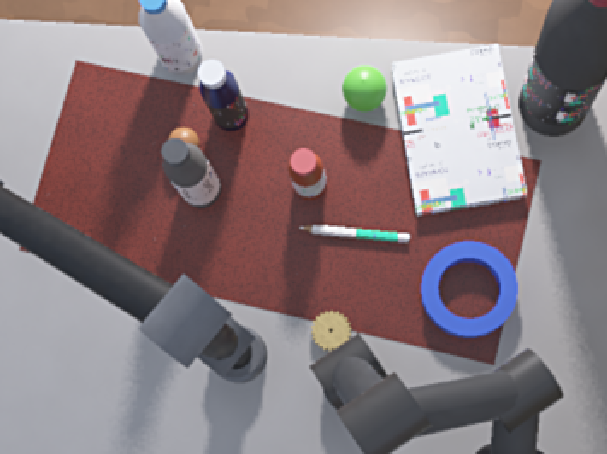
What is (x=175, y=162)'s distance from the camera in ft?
3.64

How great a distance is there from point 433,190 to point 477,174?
0.06m

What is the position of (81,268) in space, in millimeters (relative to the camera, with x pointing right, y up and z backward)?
(-194, -37, -851)

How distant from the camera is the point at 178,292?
30.78 inches

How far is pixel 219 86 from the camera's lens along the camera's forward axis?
3.792ft

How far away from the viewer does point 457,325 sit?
1.17 meters

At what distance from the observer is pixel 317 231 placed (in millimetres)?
1227

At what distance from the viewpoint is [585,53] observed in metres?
1.01

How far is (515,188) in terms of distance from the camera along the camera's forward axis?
120.9cm

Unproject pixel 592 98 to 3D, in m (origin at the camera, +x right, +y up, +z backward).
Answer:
(0.333, 0.148, -1.134)

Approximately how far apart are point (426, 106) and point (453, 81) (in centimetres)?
4.8

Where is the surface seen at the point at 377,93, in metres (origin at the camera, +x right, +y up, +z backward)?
(0.092, 0.165, -1.223)

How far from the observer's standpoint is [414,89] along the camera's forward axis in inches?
49.26

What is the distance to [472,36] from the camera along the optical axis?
2.03 meters
